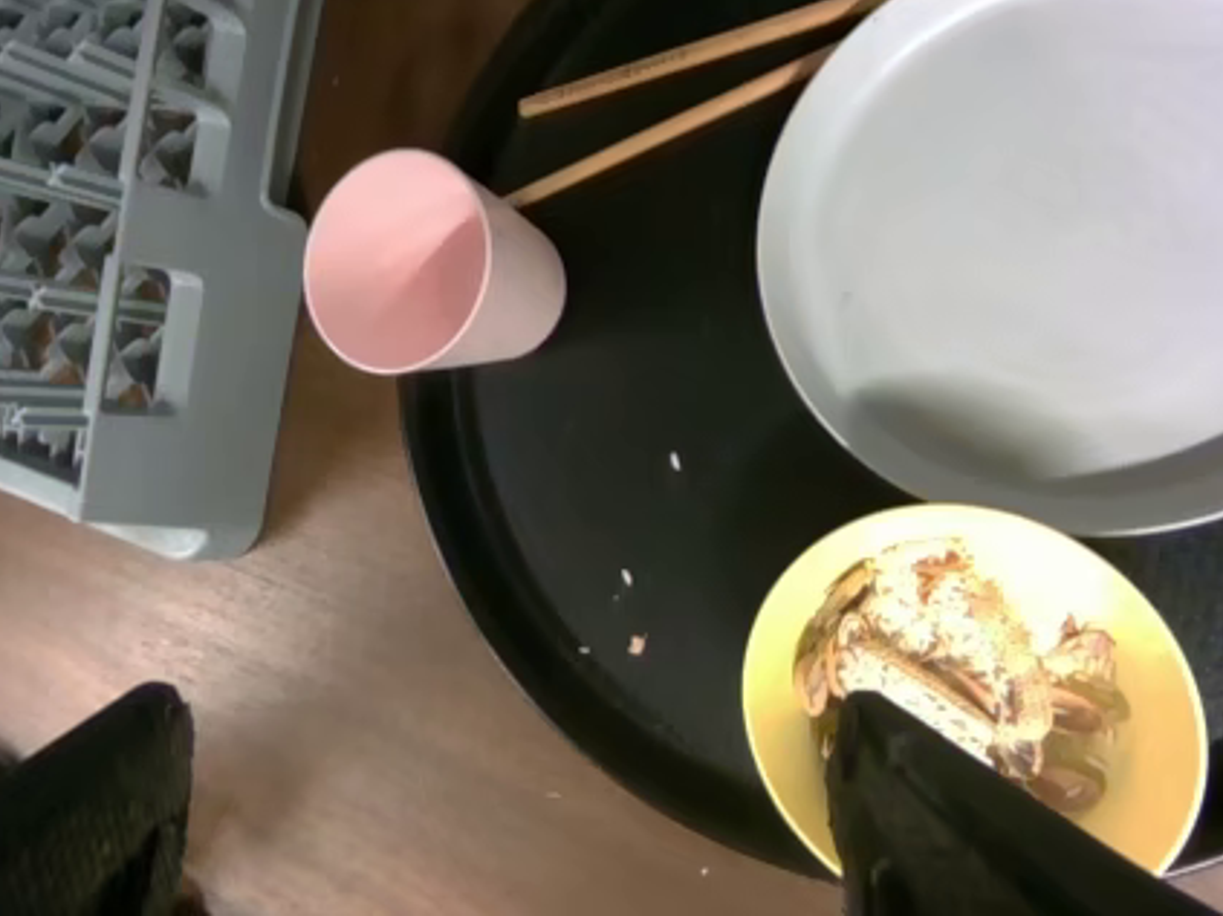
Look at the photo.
1. Please work out how wide the pink cup is.
A. 9.0 centimetres B. 17.8 centimetres C. 4.6 centimetres D. 35.0 centimetres
A. 9.0 centimetres
2. Pick the farther one: the bowl @ x=1053, y=573 or the pink cup.
A. the bowl B. the pink cup
B. the pink cup
